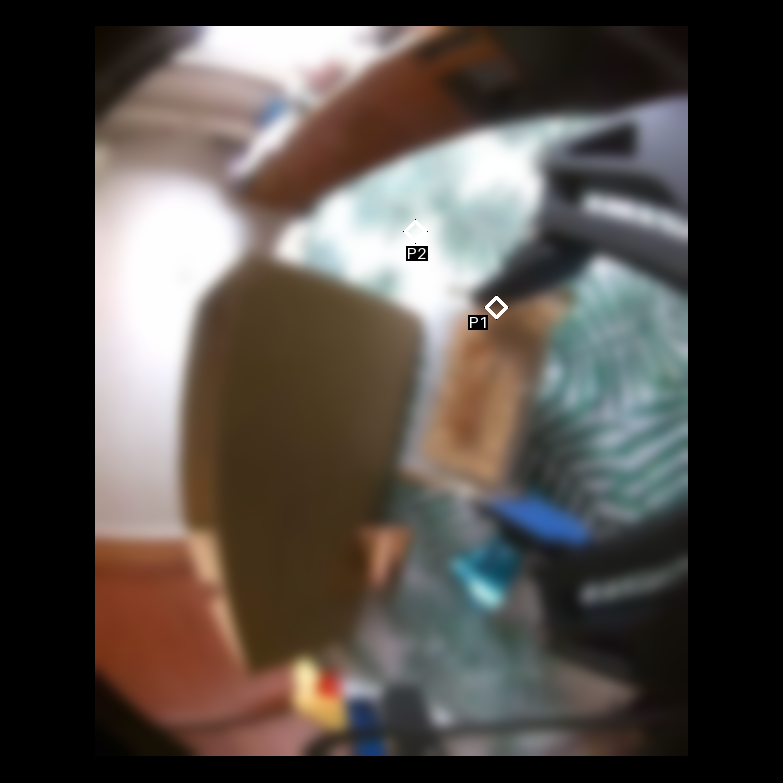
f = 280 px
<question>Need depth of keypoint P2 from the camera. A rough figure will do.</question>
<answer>20 centimetres</answer>
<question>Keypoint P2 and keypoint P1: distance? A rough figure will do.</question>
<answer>14 centimetres</answer>
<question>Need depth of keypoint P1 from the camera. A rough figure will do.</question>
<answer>10 centimetres</answer>
